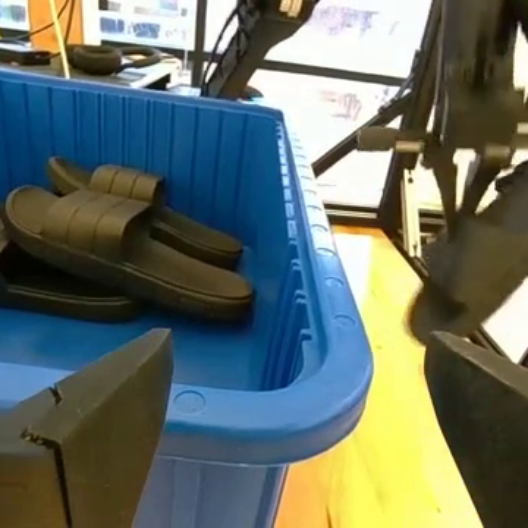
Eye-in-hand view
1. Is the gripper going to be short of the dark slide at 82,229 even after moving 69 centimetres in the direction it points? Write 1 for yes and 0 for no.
0
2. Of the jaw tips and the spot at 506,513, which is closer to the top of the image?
the jaw tips
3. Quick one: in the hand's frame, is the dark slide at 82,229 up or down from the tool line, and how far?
6.5 centimetres down
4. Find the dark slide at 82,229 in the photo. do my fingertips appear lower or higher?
lower
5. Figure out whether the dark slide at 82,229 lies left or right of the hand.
left
